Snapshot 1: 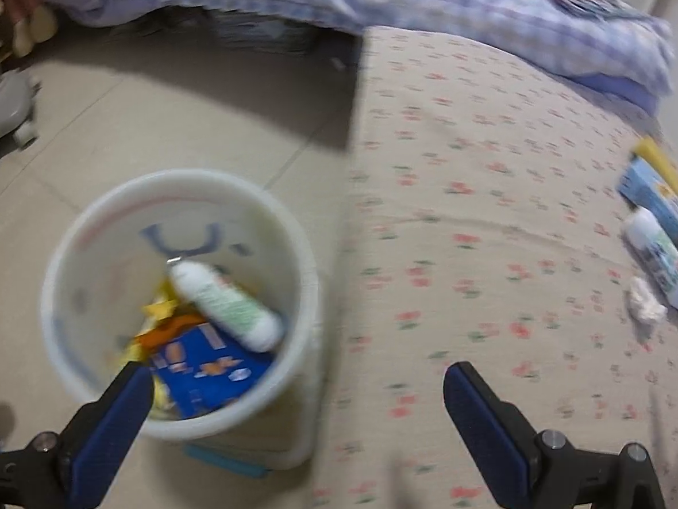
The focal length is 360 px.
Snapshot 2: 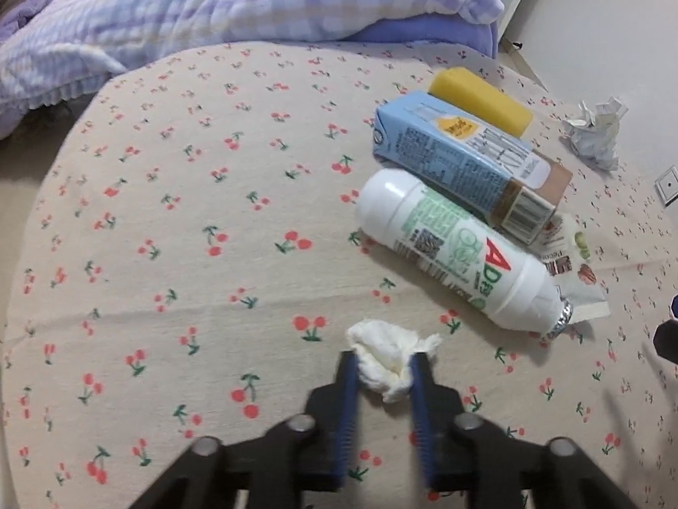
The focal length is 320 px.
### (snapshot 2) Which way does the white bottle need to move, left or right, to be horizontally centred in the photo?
left

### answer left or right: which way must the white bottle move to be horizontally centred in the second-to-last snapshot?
right

